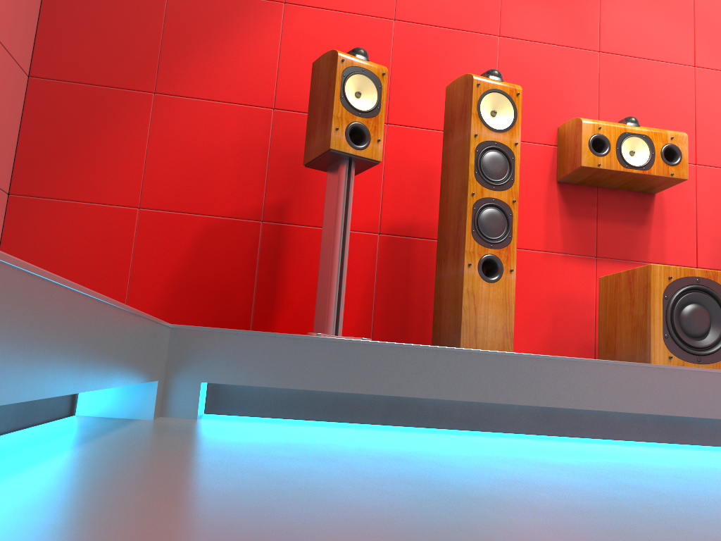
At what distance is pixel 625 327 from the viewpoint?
2.30m

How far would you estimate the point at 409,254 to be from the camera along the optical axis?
106 inches

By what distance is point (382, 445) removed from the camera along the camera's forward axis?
143 cm

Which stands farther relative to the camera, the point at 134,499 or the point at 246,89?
the point at 246,89

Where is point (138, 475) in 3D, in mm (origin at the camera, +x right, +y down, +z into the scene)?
(-305, 281, 857)

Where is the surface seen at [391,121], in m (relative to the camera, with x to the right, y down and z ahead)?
(0.14, -0.66, 2.77)

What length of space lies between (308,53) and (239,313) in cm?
119

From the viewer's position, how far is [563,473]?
47.2 inches

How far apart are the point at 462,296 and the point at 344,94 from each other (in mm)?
803

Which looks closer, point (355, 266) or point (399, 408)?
point (399, 408)

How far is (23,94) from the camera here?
8.30 ft

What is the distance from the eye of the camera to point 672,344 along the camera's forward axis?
7.05ft

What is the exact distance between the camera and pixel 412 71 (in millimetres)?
2822

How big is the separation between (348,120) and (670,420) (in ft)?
4.94

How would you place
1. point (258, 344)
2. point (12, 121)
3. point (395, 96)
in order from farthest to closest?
point (395, 96)
point (12, 121)
point (258, 344)

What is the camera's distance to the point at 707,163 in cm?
298

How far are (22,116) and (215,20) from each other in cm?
90

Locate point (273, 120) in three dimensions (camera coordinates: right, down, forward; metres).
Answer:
(-0.37, -0.65, 2.69)

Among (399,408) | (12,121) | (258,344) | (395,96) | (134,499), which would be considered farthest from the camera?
(395,96)

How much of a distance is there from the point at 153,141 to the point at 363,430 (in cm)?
156

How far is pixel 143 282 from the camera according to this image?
251 cm

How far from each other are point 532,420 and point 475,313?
0.40 m

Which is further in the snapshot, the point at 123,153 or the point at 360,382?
the point at 123,153
